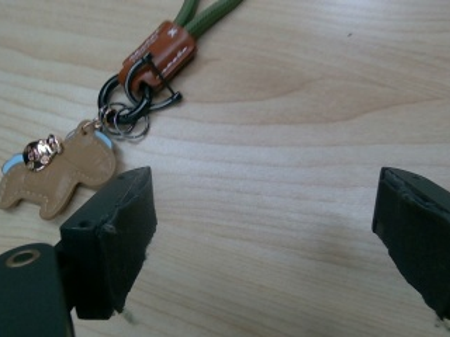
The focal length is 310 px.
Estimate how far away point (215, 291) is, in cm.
12.3
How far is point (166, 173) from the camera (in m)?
0.139
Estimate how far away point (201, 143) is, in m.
0.142
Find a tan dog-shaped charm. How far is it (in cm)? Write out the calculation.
Location: (56, 164)
Opposite edges: (0, 208), (106, 137)
Size in the image = sqrt((106 - 0)^2 + (208 - 137)^2) = 128 px
Physical size: about 5.7 cm
Depth = focal length * physical size / size in the image = 310 * 5.7 / 128 = 13.8 cm
